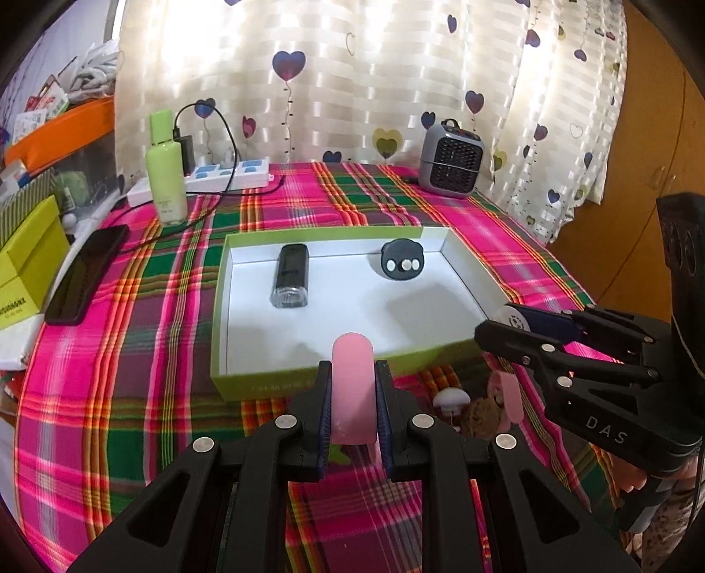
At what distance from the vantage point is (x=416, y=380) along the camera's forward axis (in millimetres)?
190

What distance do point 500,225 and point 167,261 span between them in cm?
50.0

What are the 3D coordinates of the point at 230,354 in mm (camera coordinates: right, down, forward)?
(-89, 40, 181)

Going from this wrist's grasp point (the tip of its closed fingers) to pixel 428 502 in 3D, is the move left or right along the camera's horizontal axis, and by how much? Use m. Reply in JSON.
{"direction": "right", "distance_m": 0.018}

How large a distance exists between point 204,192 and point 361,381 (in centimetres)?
36.4

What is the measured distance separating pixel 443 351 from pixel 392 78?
0.56 meters

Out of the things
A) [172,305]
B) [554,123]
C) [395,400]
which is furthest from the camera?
[554,123]

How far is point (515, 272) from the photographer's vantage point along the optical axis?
31.6 cm

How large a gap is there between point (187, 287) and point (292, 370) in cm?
15.3

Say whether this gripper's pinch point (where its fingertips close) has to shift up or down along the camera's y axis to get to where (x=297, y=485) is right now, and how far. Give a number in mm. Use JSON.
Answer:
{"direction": "down", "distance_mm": 73}

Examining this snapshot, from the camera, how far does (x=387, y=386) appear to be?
95 millimetres

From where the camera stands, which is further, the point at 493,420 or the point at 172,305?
the point at 172,305

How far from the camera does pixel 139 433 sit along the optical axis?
124 mm

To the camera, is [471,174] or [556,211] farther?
[556,211]

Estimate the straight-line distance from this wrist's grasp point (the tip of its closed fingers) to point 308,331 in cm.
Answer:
8.5

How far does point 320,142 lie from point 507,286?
0.45m

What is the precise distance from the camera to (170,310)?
20.1cm

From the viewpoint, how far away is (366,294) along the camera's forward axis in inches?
9.61

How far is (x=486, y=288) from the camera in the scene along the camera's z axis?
0.799ft

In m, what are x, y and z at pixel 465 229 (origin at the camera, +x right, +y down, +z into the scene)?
(0.169, -0.105, 0.372)

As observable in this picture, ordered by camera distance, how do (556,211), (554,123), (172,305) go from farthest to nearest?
(556,211)
(554,123)
(172,305)

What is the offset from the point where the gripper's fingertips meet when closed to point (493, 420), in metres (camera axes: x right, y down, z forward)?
(0.091, 0.043, 0.015)

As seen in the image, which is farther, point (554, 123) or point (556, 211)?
point (556, 211)

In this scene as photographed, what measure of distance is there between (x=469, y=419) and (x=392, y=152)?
58.0cm

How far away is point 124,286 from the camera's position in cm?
20.6

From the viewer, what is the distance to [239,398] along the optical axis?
0.15m

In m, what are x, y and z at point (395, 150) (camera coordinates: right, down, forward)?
(0.100, -0.343, 0.551)
